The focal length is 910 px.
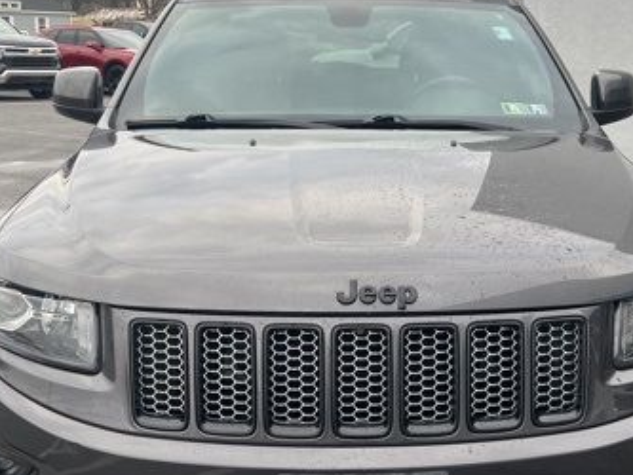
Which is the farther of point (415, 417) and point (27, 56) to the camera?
point (27, 56)

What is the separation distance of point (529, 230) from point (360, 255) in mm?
420

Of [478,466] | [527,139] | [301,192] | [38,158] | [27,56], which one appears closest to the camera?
[478,466]

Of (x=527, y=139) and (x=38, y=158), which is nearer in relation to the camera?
(x=527, y=139)

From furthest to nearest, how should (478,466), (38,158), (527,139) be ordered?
(38,158)
(527,139)
(478,466)

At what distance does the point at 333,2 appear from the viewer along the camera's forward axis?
3.66m

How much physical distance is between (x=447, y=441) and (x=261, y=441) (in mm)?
380

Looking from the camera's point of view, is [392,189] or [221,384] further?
[392,189]

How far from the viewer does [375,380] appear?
6.04 feet

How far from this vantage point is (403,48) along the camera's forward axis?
340 cm

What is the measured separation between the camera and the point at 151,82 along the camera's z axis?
330 cm

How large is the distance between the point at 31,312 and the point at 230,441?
0.55 meters

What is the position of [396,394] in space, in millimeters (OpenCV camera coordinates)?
(163, 319, 1832)

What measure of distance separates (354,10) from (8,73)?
58.0ft

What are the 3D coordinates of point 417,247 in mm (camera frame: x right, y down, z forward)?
(217, 23, 1936)

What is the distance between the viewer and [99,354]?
1.95 meters

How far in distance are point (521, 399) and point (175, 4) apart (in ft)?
8.49

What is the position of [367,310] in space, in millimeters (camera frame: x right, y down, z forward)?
(105, 148, 1828)

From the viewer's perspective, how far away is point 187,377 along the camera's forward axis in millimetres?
1878

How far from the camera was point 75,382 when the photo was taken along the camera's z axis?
195 centimetres

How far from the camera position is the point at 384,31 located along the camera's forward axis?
347cm

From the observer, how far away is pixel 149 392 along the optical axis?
6.24ft

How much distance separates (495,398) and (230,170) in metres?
1.00
